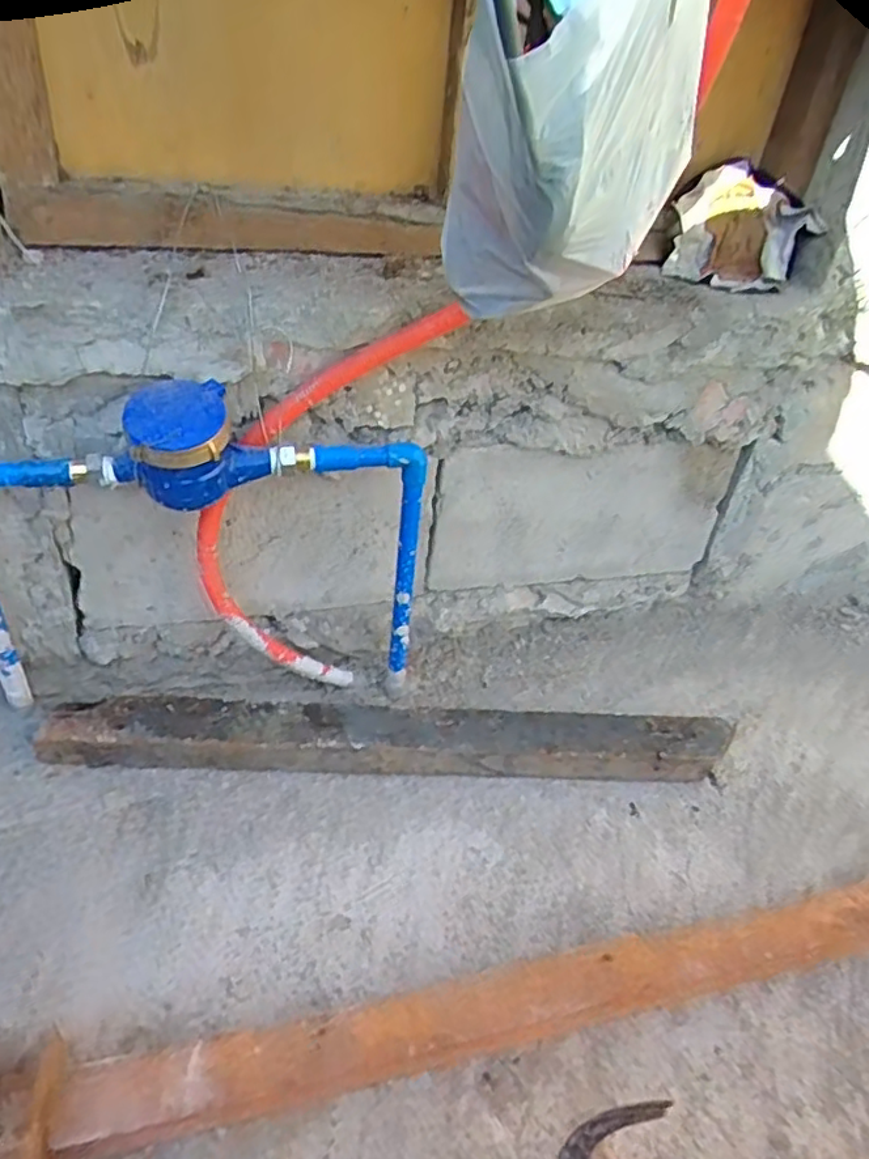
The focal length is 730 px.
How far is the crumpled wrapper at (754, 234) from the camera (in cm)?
79.5
